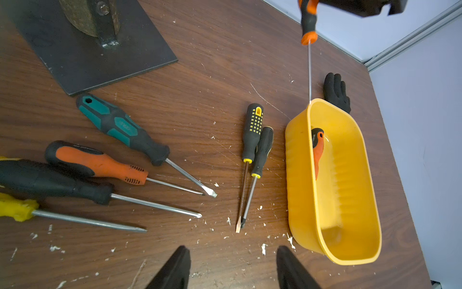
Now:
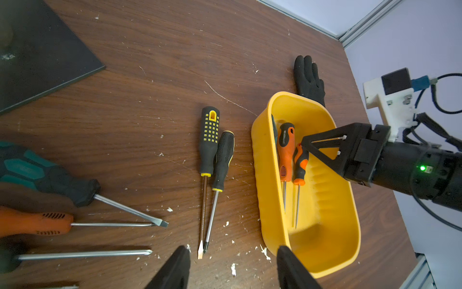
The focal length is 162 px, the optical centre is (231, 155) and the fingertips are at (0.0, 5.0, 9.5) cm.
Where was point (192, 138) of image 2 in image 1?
[237, 129]
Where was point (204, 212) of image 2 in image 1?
[244, 193]
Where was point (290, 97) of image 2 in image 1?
[325, 105]
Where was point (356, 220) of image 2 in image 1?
[378, 225]
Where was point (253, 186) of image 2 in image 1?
[283, 179]
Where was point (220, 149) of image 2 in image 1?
[261, 141]
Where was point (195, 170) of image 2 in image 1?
[238, 156]
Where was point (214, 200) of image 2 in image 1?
[253, 184]
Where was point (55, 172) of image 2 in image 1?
[143, 134]
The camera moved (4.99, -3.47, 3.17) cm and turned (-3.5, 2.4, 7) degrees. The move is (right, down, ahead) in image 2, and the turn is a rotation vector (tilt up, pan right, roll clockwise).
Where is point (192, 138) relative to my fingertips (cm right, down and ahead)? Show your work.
Same point in image 1: (237, 129)
Lens distortion: small
Without the rotation = (237, 129) rotated by (3.5, -2.4, -7) degrees = (226, 119)
Parallax in x = 226 − 192 = 34 px
Pixels from centre = 226 − 231 = -5 px
Depth = (focal length × move right − pixels from centre × move ahead) ÷ parallax = (162 × 4.99 − (-5) × 3.17) ÷ 34 = (808.38 − (-15.85)) ÷ 34 = 824.23 ÷ 34 = 24.2 cm
Right of the camera = (x − centre x) × depth ÷ focal length = (192 − 231) × 24.2 ÷ 162 = -5.8 cm
Down from the camera = (y − centre y) × depth ÷ focal length = (138 − 155) × 24.2 ÷ 162 = -2.5 cm
Offset = (right, down, depth) − fingertips = (-5.8, -2.5, 24.2) − (0.0, 5.0, 9.5) = (-5.8, -7.5, 14.7) cm
Between the fingers? no
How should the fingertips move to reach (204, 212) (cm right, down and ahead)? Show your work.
Same point in image 1: (244, 193)
Lens distortion: small
Without the rotation = (244, 193) rotated by (3.5, -2.4, -7) degrees = (241, 181)
Parallax in x = 241 − 204 = 37 px
Pixels from centre = 241 − 231 = 10 px
Depth = (focal length × move right − pixels from centre × move ahead) ÷ parallax = (162 × 4.99 − 10 × 3.17) ÷ 37 = (808.38 − 31.7) ÷ 37 = 776.68 ÷ 37 = 21.0 cm
Right of the camera ≈ -3.5 cm
Down from the camera ≈ 6.9 cm
Offset = (right, down, depth) − fingertips = (-3.5, 6.9, 21.0) − (0.0, 5.0, 9.5) = (-3.5, 1.9, 11.5) cm
Between the fingers? no
